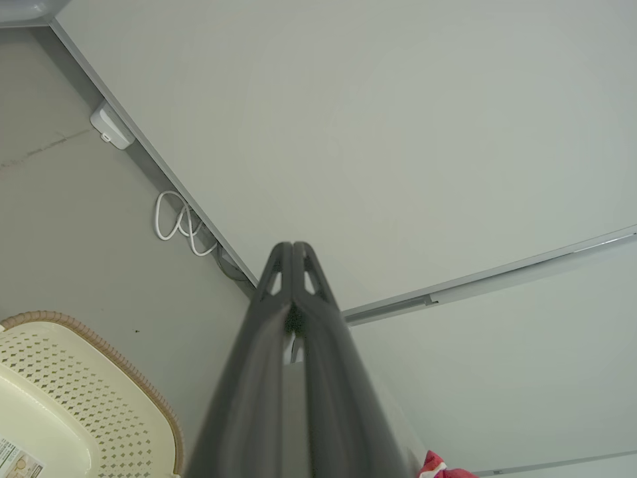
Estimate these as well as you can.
Seen from the camera, the basket near x=42, y=399 lies at a depth of 16.1 in.
From where the picture was taken, the surface at x=195, y=20 is about 22.0 in away.
The surface at x=397, y=271 appears at a camera distance of 34.3 in.
The Euclidean distance from the basket near x=42, y=399 to the surface at x=459, y=458 measures 62.4 in.
